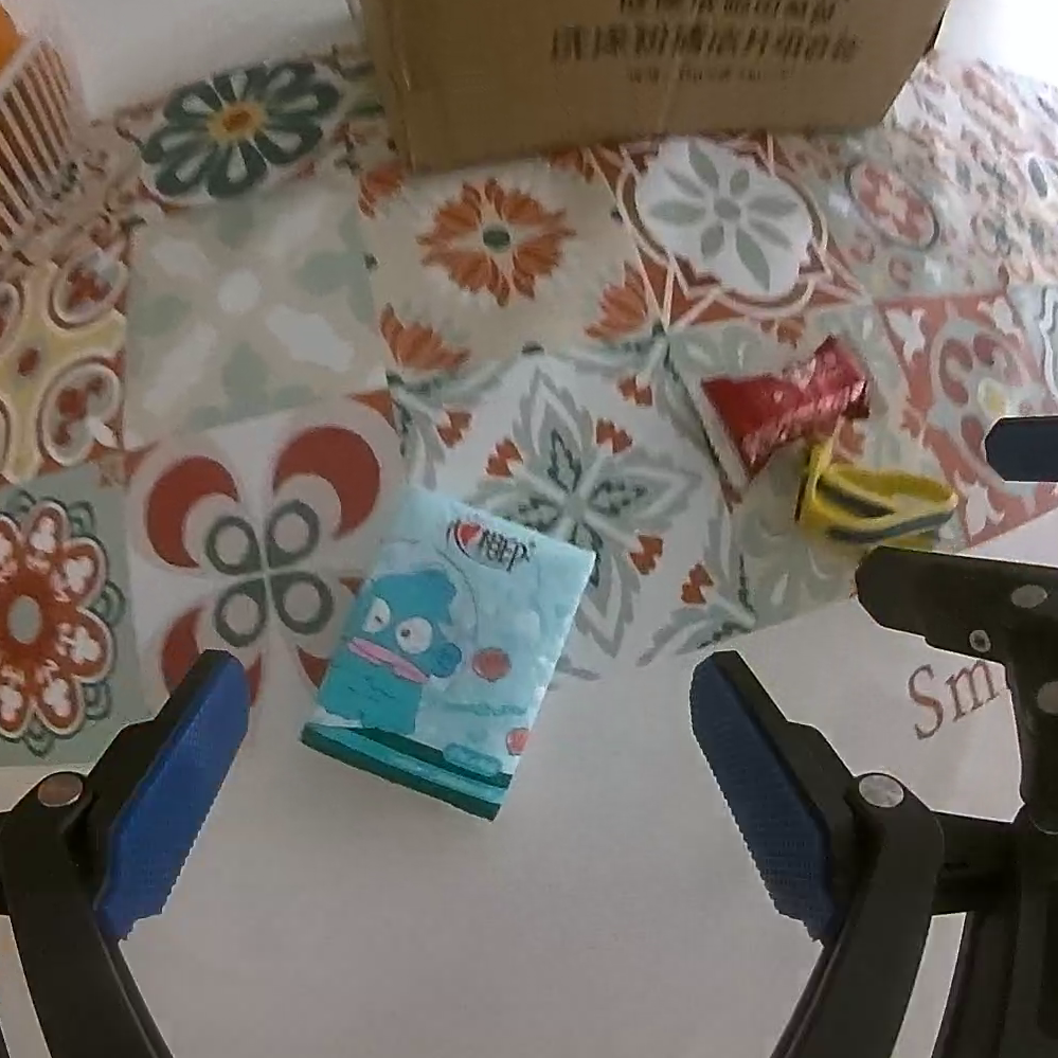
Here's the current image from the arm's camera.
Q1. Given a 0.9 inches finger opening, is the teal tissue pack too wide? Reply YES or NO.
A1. YES.

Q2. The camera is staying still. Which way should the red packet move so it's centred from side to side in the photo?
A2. left

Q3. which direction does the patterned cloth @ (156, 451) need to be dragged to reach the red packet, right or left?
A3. right

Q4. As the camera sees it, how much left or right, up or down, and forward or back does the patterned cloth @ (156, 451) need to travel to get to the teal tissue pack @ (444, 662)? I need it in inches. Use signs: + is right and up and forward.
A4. [+3.8, -2.1, -1.8]

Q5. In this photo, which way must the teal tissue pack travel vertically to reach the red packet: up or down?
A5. up

